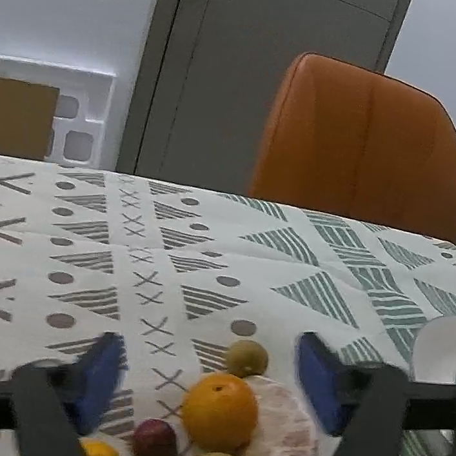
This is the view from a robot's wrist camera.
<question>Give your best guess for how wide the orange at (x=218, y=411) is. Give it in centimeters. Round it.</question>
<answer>Around 4 cm.</answer>
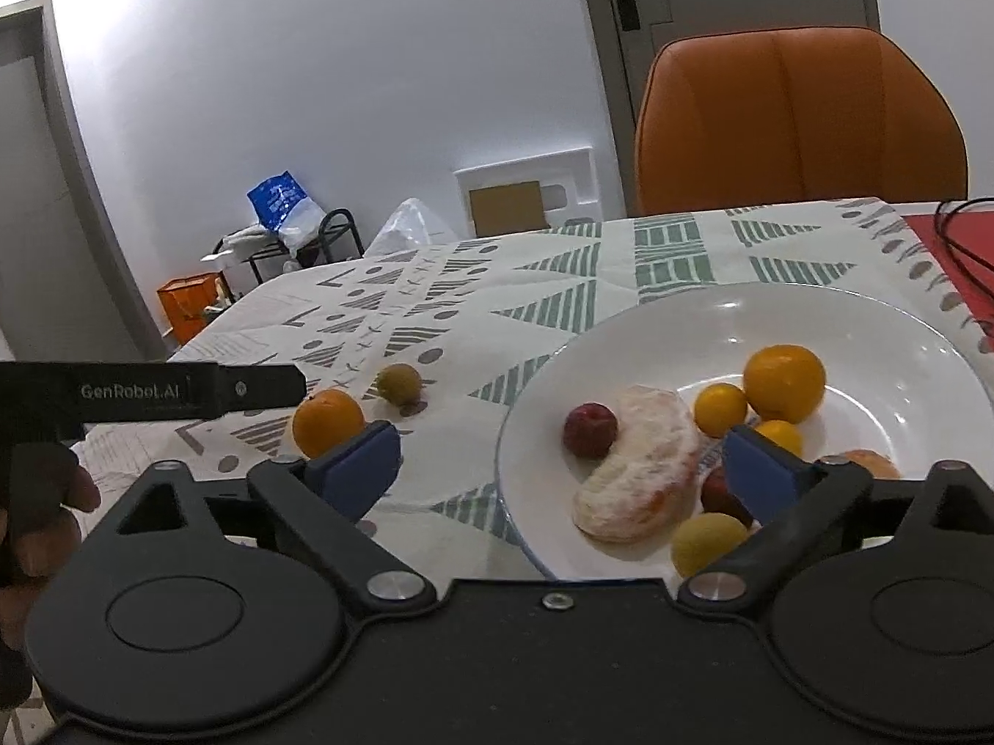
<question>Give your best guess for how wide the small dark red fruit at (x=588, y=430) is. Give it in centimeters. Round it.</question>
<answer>Around 2 cm.</answer>
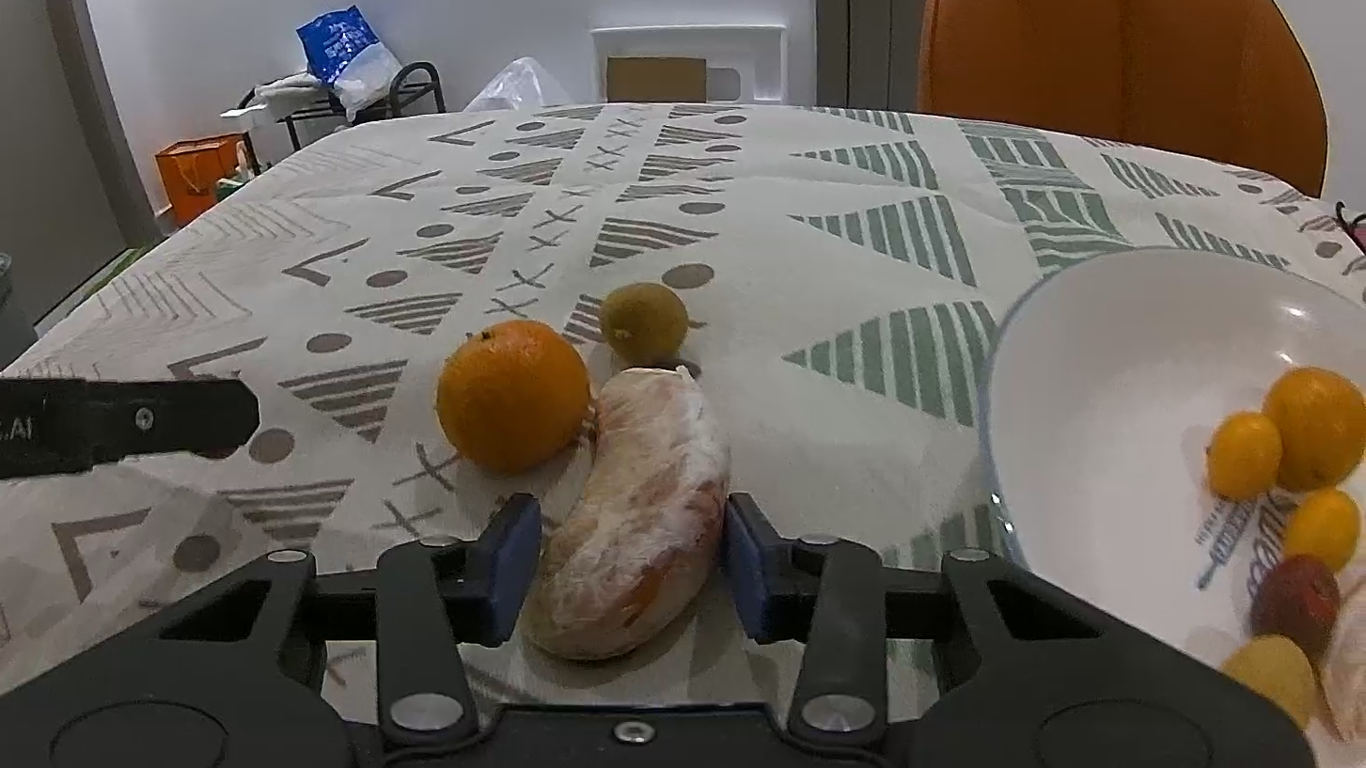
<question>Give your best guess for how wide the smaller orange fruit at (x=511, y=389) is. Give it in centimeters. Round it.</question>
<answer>Around 4 cm.</answer>
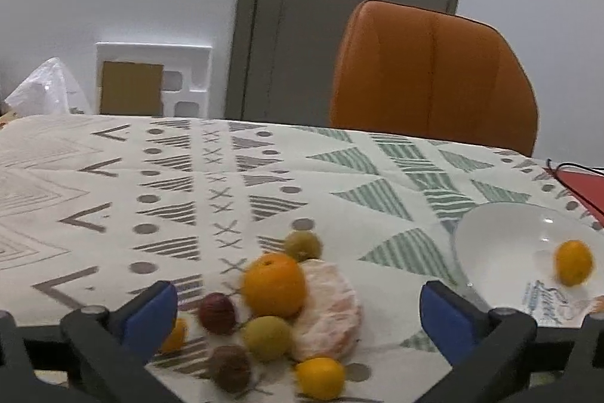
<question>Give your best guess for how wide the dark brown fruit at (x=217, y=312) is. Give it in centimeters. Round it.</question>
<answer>Around 2 cm.</answer>
